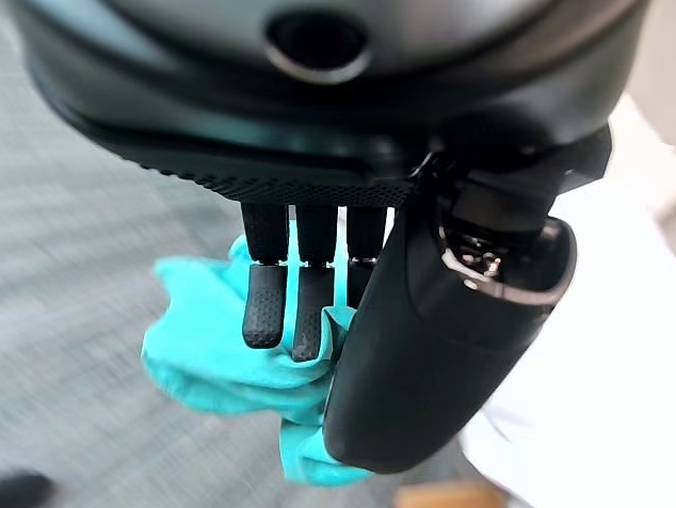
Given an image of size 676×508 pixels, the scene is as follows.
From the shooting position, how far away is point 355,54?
1.85 inches

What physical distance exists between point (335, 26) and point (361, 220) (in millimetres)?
93

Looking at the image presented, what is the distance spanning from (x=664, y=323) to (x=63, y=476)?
0.767 metres

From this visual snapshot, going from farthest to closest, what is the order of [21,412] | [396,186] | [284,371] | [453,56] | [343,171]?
[21,412], [284,371], [396,186], [343,171], [453,56]

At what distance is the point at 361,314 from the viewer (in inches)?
3.06

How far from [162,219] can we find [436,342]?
782 millimetres

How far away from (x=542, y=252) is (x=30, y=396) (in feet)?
2.195

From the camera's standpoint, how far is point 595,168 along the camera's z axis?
0.066m

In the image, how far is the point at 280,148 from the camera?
0.197 ft

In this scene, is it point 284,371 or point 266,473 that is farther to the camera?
point 266,473

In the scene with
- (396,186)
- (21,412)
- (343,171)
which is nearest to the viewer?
(343,171)

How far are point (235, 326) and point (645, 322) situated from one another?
40.7cm

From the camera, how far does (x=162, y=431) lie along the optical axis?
0.528 m

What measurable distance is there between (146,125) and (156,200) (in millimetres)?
789

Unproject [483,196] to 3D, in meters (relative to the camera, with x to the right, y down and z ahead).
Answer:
(0.029, -0.011, 0.064)

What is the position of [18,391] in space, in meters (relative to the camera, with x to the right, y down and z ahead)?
(-0.458, 0.197, 0.472)

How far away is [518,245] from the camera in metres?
0.067

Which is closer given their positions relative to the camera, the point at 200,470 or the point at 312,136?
the point at 312,136

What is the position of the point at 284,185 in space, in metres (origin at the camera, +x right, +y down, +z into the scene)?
(-0.014, -0.018, 0.088)

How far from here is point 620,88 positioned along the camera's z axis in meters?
0.051

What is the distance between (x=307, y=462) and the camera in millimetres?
125

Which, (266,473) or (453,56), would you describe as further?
(266,473)

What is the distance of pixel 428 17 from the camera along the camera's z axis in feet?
0.143
